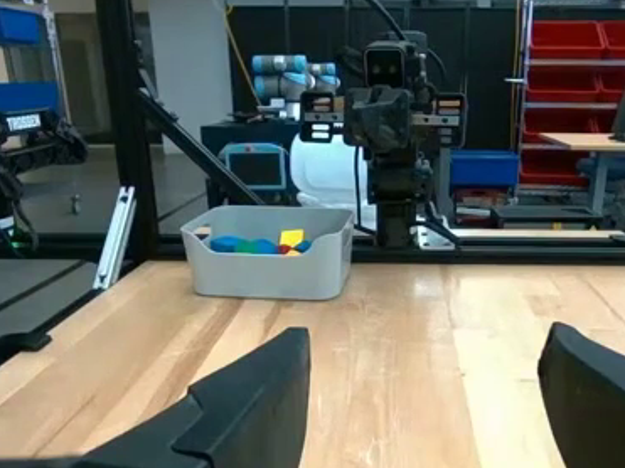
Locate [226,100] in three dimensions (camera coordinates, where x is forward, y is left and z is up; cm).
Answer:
(495.9, 73.8, 117.8)

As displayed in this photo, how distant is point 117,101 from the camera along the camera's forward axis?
0.760 m

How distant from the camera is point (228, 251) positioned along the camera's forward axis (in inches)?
27.68

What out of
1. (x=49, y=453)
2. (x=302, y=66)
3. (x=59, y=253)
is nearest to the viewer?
(x=49, y=453)

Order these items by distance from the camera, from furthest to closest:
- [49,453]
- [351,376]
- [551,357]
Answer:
[351,376] → [49,453] → [551,357]

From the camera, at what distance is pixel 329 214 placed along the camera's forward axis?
74.1 centimetres

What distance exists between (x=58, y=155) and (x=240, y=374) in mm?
841

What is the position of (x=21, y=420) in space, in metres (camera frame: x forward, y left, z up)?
(0.439, 0.223, -0.144)

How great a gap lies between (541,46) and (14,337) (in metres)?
4.353

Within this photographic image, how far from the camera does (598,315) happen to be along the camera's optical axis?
1.854 feet

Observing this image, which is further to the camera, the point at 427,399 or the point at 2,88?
the point at 2,88

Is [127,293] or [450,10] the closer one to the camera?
[127,293]

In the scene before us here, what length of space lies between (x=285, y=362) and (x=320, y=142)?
0.568m

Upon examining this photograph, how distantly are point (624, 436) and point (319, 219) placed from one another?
0.677 metres

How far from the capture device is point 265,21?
4780 mm

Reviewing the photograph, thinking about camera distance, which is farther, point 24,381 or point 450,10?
point 450,10

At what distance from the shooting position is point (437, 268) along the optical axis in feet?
2.414

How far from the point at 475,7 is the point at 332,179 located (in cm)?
298.2

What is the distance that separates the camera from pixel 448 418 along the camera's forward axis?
40.4cm

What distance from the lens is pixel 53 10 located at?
176.05 inches

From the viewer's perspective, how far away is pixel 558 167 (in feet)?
13.056

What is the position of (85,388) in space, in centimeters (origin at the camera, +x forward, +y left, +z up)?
(48.0, 19.2, -13.2)

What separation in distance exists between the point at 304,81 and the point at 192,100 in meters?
2.426
